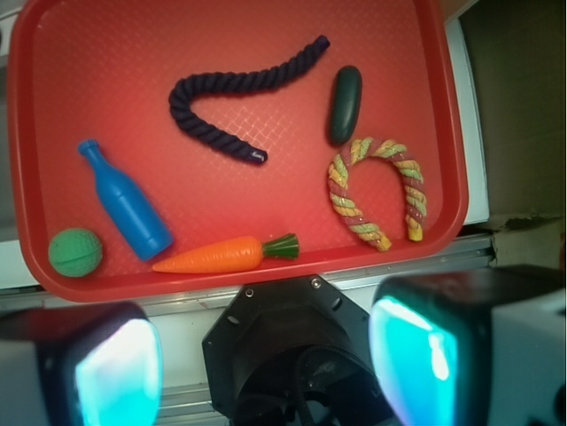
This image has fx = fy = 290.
**Question:** How far is pixel [415, 231] away from pixel [407, 54]?
(a) 159.8 centimeters
(b) 34.8 centimeters
(c) 74.6 centimeters
(d) 16.3 centimeters
**Answer:** (d) 16.3 centimeters

**Question:** i need the depth for pixel [510, 185]
(a) 12.5 centimeters
(b) 26.2 centimeters
**Answer:** (b) 26.2 centimeters

**Question:** In the actual world, pixel [236, 88] is how far from pixel [373, 243]?
(a) 17.5 centimeters
(b) 37.1 centimeters
**Answer:** (a) 17.5 centimeters

**Question:** the camera and pixel [415, 231] more than 11 centimeters apart?
(a) No
(b) Yes
**Answer:** (b) Yes

**Question:** What's the camera depth reading for pixel [494, 152]?
(a) 45.6 centimeters
(b) 27.2 centimeters
(c) 76.3 centimeters
**Answer:** (b) 27.2 centimeters

**Question:** In this picture, how far from the camera is pixel [407, 54]?
(a) 56.0 centimeters
(b) 12.0 centimeters
(c) 25.9 centimeters
**Answer:** (c) 25.9 centimeters

**Question:** If you measured straight from pixel [494, 152] to pixel [205, 174] with a ruler, what would you get?
(a) 115.7 centimeters
(b) 27.8 centimeters
(c) 56.7 centimeters
**Answer:** (b) 27.8 centimeters

